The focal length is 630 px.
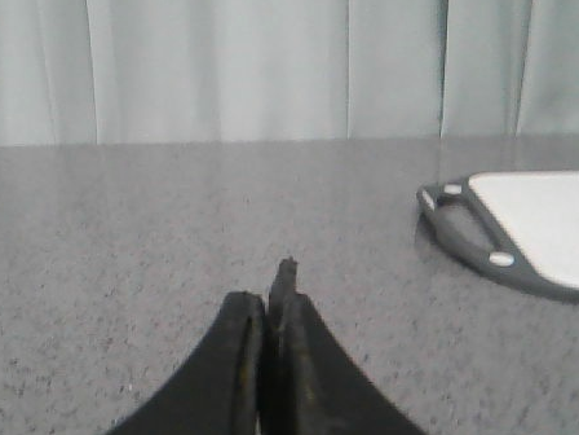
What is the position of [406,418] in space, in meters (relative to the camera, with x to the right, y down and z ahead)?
(0.015, 0.025, 0.081)

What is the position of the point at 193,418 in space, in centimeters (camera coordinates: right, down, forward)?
(-1.1, 2.4, 7.6)

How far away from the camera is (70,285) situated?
42.1cm

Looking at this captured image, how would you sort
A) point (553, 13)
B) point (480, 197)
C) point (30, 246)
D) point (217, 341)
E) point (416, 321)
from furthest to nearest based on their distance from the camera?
point (553, 13), point (480, 197), point (30, 246), point (416, 321), point (217, 341)

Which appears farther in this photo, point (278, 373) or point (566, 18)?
point (566, 18)

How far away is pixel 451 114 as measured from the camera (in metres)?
0.785

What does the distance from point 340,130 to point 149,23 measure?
0.264m

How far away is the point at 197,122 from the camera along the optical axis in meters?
0.786

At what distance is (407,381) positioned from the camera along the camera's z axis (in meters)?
0.315

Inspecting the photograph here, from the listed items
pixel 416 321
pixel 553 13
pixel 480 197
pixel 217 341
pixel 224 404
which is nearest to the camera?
pixel 224 404

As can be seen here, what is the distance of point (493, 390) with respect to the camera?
0.309m

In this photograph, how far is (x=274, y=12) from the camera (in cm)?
74.0

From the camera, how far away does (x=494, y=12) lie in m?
0.743

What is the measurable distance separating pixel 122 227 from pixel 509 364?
0.323 m

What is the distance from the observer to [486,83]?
773 millimetres

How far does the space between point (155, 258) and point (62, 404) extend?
6.68 inches

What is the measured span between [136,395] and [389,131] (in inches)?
22.03

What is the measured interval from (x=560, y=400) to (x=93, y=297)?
27.2cm

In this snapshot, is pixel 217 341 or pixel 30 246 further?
pixel 30 246

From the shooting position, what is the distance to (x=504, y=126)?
2.606 ft

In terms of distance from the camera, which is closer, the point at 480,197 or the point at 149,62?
the point at 480,197

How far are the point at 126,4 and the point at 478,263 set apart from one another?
0.522 m

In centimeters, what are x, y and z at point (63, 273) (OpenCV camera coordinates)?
(-15.6, 3.9, 43.8)
